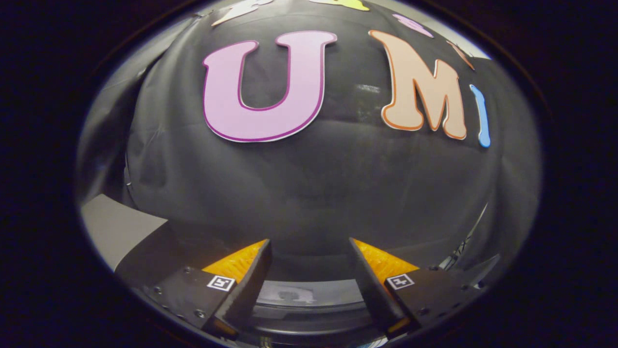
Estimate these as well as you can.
For this image, determine the depth of the spot at pixel <263, 134>. Give it in inches. Format: JSON
=> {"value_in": 11.0}
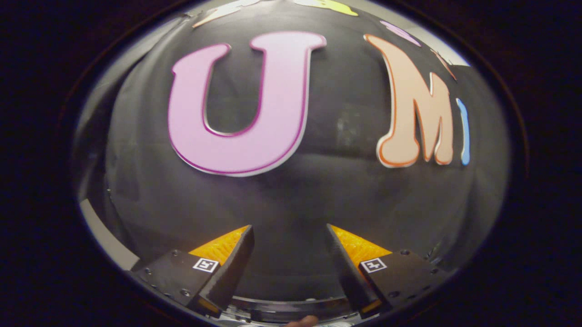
For this image, determine the depth of the spot at pixel <403, 175>. Give it in inches. Format: JSON
=> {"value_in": 8.7}
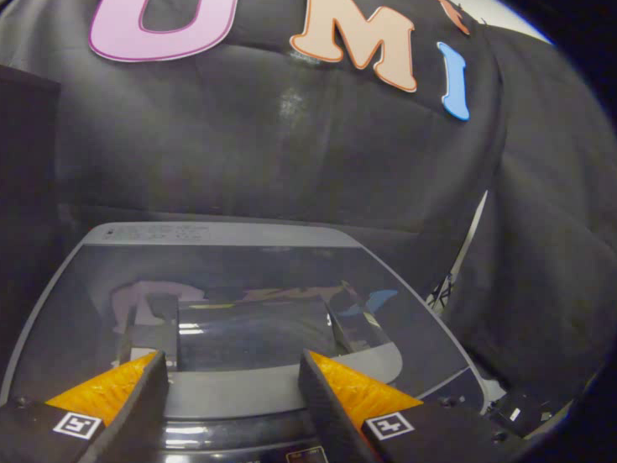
For this image, determine the depth of the spot at pixel <286, 455>. Give it in inches. Format: JSON
=> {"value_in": 3.8}
